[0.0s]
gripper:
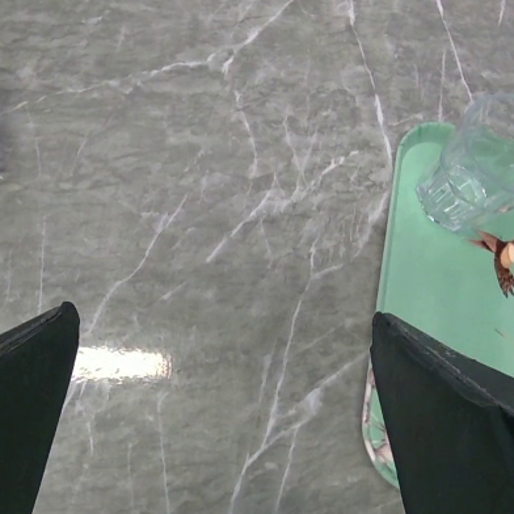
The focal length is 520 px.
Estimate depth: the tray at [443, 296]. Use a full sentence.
As far as I can tell, the tray at [443, 296] is 41.6 centimetres from the camera.
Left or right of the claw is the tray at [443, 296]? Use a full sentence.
Aligning the TCP with the tray at [443, 296] requires a shift to the right.
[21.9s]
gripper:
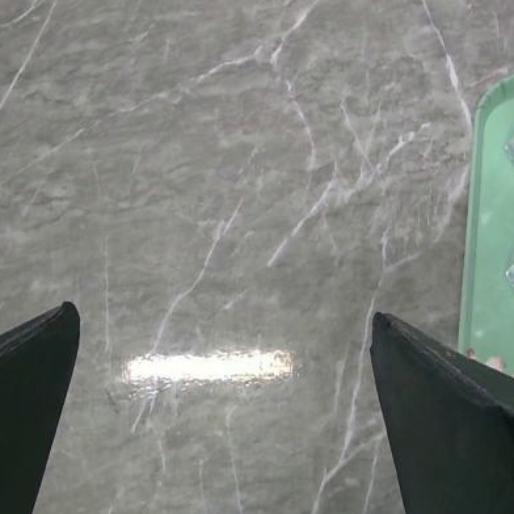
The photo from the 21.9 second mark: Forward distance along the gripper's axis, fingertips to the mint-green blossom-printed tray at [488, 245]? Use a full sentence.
The approach-axis offset between the TCP and the mint-green blossom-printed tray at [488, 245] is 15.8 centimetres.
